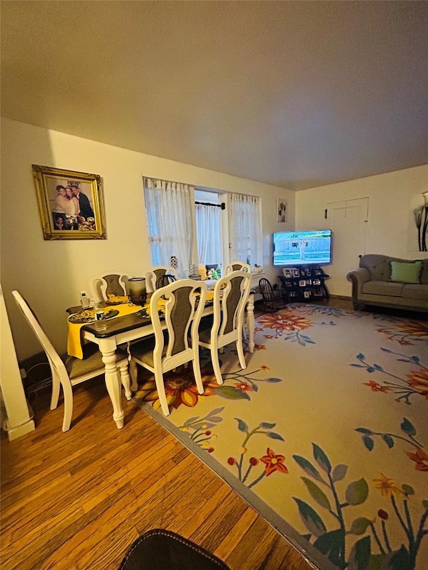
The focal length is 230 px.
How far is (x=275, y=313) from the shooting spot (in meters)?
4.24

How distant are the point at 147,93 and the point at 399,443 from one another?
3041 mm

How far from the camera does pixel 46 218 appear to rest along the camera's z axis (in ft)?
7.82

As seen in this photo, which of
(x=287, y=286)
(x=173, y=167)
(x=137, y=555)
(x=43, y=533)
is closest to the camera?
(x=137, y=555)

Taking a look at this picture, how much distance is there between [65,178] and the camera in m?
2.48

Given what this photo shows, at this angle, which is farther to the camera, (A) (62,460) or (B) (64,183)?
(B) (64,183)

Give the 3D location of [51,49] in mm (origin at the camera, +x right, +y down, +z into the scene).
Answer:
(-966, -1401, 1389)

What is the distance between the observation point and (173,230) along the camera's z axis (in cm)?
344

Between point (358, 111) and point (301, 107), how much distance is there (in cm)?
57

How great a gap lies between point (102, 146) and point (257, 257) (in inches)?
129

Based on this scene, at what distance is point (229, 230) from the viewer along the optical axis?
14.0 feet

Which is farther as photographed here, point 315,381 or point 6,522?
point 315,381

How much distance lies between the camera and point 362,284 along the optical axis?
4.07m

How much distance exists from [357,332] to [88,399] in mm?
3290

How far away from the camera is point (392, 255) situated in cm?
448

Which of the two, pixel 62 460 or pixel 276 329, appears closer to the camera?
pixel 62 460

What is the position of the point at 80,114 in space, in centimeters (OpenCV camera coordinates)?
(-119, -153, 209)

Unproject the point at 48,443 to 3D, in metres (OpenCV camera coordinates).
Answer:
(-1.13, 1.08, 1.59)

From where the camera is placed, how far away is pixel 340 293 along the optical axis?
526 centimetres

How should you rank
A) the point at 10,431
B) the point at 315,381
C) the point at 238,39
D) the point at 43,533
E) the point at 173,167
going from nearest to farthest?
the point at 43,533, the point at 238,39, the point at 10,431, the point at 315,381, the point at 173,167

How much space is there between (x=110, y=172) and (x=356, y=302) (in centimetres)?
435

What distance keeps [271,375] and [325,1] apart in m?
2.55

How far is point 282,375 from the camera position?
229cm
